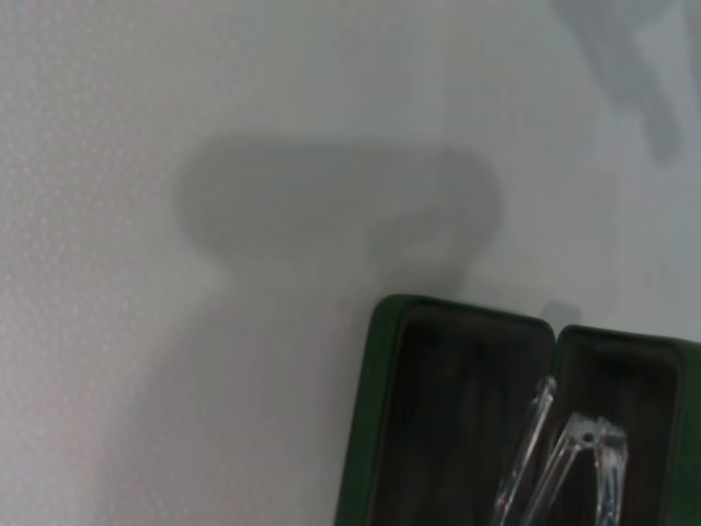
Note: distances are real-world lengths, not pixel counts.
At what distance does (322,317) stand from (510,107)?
0.11 metres

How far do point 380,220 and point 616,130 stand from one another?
118 mm

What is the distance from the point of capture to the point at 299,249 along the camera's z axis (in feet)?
0.68

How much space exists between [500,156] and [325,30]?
0.258ft

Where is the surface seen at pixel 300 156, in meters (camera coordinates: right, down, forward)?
(-0.018, -0.034, 0.207)

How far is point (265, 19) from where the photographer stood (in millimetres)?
199

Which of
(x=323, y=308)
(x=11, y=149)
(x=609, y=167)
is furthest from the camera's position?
(x=609, y=167)

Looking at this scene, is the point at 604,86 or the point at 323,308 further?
the point at 604,86

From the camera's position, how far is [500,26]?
24.5 centimetres

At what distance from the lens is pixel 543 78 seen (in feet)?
0.84

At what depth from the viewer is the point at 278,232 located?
203mm

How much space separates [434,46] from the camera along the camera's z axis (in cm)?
23.0

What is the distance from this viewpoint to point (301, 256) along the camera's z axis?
20.7 centimetres

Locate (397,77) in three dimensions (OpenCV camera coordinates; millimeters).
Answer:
(13, -63, 223)

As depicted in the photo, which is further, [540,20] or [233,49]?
[540,20]

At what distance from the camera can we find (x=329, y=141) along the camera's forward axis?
0.695 ft

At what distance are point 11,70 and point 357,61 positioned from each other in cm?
10.1
